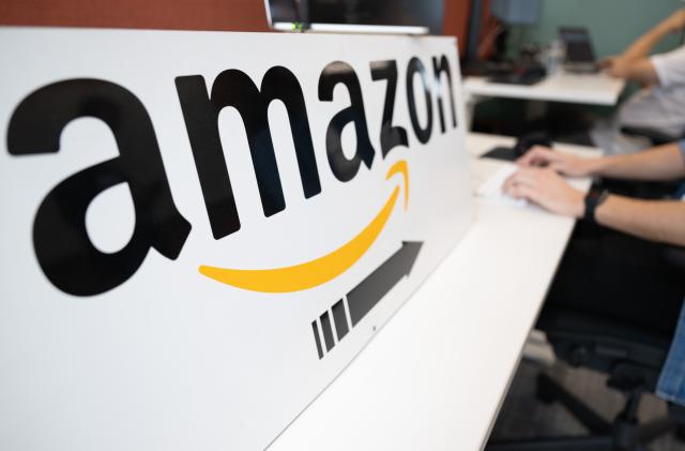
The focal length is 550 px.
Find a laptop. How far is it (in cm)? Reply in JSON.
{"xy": [578, 50], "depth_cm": 269.3}
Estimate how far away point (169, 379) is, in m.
0.496
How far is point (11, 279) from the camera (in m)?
0.418
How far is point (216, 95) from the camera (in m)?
0.525
